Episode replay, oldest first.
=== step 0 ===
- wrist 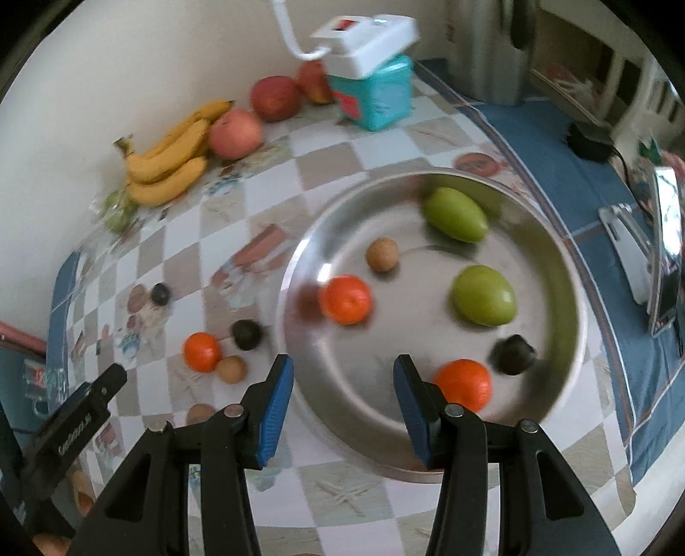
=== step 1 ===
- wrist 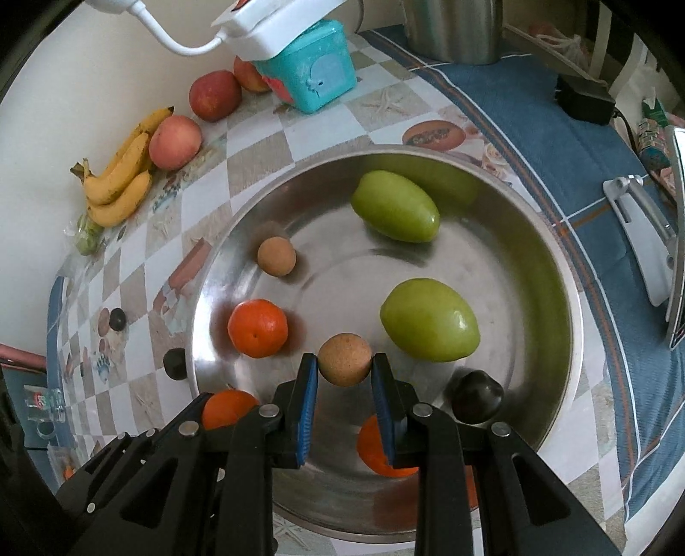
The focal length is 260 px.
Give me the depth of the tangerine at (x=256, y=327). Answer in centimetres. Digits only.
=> 15
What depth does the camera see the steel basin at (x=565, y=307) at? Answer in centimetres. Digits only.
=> 10
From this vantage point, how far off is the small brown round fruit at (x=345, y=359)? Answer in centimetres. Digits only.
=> 11
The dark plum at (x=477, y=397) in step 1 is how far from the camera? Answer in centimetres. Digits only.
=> 11
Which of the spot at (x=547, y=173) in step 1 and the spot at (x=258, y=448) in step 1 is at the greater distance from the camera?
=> spot at (x=547, y=173) in step 1
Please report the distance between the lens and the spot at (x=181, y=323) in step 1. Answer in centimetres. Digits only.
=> 20
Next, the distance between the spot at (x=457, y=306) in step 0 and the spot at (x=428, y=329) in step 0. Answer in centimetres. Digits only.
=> 3
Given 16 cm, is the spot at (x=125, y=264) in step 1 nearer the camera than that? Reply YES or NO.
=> NO
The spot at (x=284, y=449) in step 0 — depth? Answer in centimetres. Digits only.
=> 19
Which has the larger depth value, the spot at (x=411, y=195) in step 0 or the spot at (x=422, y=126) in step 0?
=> spot at (x=422, y=126) in step 0
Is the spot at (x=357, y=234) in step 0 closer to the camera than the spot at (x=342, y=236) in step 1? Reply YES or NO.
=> NO
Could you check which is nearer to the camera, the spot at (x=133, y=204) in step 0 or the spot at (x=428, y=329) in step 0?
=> spot at (x=428, y=329) in step 0
